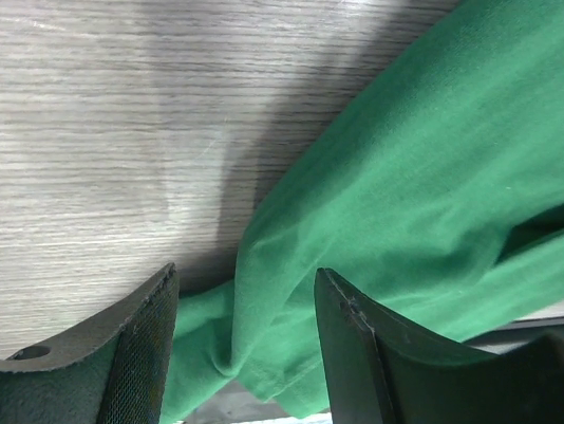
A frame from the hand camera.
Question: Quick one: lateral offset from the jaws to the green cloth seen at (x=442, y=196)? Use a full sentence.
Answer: The side offset from the fingertips to the green cloth works out to 0.076 m right.

